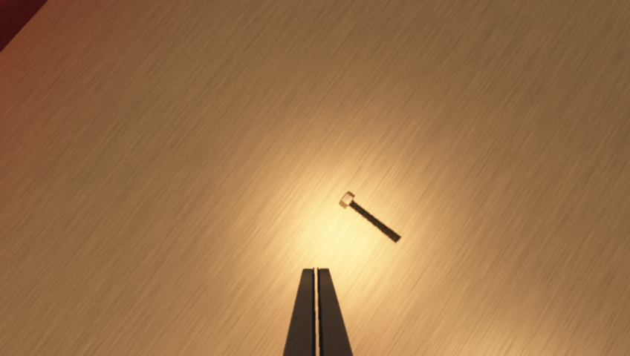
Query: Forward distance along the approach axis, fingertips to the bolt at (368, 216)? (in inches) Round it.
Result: 4in
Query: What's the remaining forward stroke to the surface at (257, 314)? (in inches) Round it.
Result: 4in
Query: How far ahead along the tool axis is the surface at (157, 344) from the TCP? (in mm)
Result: 87mm
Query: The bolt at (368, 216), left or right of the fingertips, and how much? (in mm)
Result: Right 33mm
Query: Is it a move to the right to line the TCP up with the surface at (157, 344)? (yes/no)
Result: No
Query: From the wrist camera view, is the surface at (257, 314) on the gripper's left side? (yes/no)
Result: Yes
